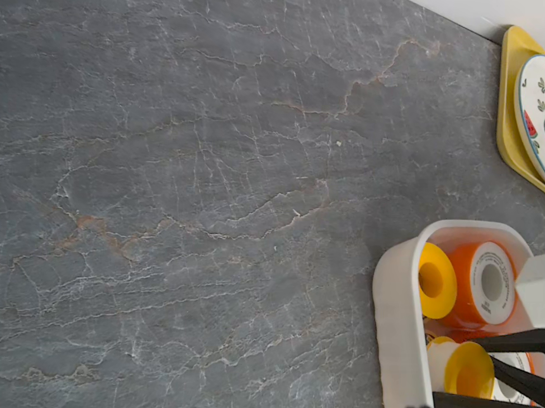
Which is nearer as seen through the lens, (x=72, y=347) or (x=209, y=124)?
(x=72, y=347)

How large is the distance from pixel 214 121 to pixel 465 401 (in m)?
0.257

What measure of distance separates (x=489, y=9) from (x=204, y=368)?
1.782 ft

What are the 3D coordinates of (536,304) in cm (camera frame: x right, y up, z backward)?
(14.1, -5.0, -18.6)

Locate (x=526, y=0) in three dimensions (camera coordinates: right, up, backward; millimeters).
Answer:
(341, 255, -475)

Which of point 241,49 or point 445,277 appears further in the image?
point 241,49

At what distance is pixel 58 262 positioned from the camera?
23.4cm

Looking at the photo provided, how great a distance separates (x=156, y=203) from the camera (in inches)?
10.41

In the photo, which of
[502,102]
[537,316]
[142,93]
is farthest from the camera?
[502,102]

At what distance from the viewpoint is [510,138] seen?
1.476 feet

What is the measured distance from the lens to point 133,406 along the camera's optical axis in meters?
0.231

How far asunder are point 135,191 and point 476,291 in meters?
0.281

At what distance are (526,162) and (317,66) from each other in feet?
1.019

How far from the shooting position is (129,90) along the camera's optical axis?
0.276 meters

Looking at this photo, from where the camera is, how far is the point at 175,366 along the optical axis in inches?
9.64

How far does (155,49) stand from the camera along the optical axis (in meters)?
0.291

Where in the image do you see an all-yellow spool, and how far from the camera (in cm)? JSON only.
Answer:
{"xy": [438, 282], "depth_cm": 30.2}

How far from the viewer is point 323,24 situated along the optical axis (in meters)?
0.371
